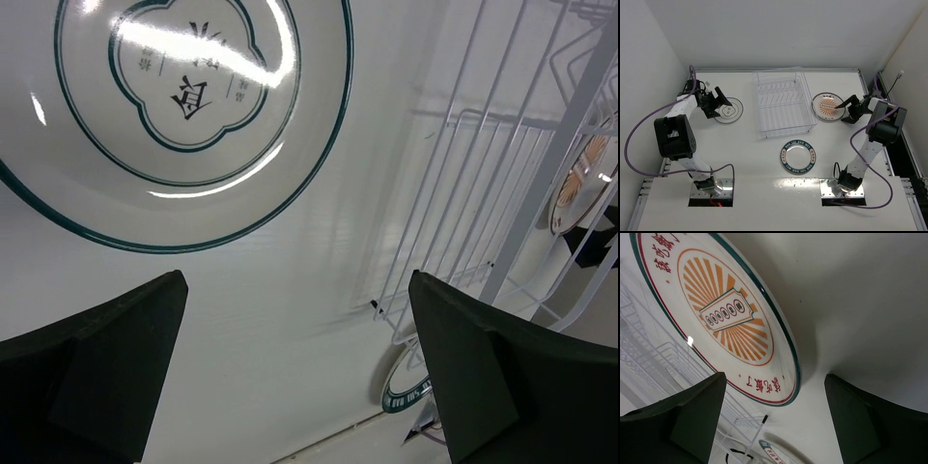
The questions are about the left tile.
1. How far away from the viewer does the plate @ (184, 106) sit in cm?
around 19.0 cm
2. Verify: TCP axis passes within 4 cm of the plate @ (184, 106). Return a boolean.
false
